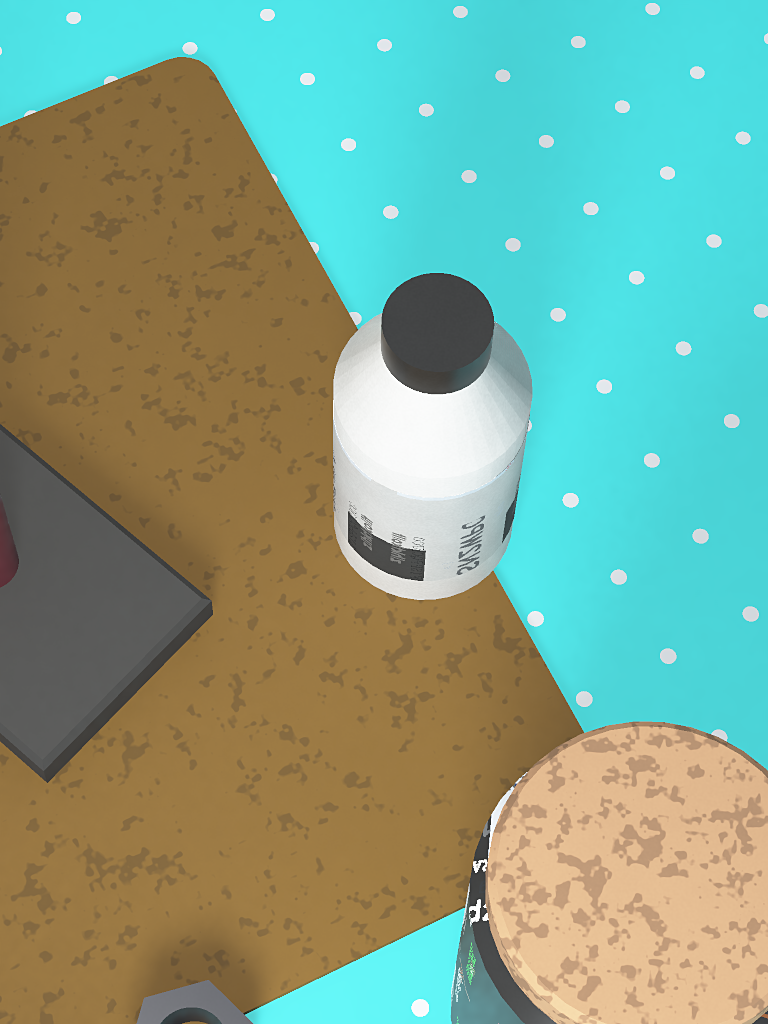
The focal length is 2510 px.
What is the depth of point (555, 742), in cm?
75.0
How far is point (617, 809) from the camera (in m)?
0.600
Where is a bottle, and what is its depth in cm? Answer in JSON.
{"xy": [429, 440], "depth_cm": 68.2}
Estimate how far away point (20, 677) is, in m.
0.740
